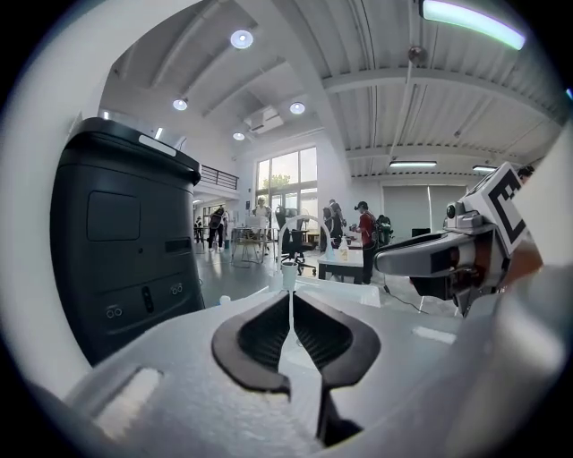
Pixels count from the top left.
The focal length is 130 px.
The picture puts point (286, 253) at a depth of 2.41 m.
Measured from the camera, point (192, 257) is 0.49 m away.
Measured from the camera, the farther of point (254, 173) and point (217, 260) is point (254, 173).
Of the two, point (356, 275) and point (399, 143), the farther is point (399, 143).
From where the picture was taken, point (391, 160) is about 2.61 m away.
